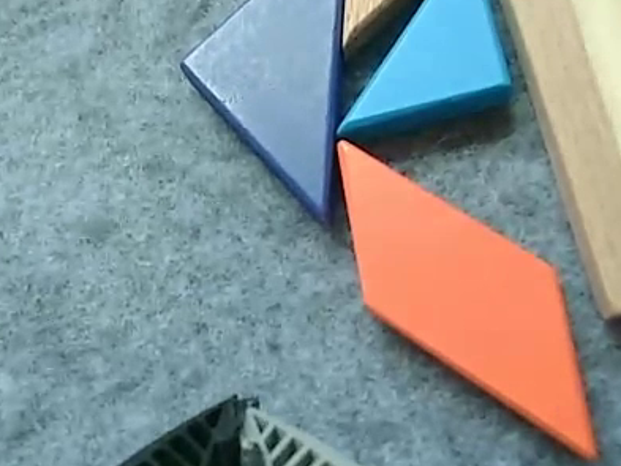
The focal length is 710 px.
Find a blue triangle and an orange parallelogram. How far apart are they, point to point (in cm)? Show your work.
Blue triangle: pixel (444, 71), depth ≈ 13.8 cm
Orange parallelogram: pixel (444, 280), depth ≈ 13.2 cm
Offset across the image ≈ 4.0 cm
Depth offset = 13.8 - 13.2 = 0.6 cm
Straight-line distance = √(offset across the image² + depth offset²) = √(4.0² + 0.6²) = 4.0 cm
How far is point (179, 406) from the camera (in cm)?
15.1
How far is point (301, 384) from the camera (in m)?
0.145
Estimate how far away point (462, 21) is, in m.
0.139
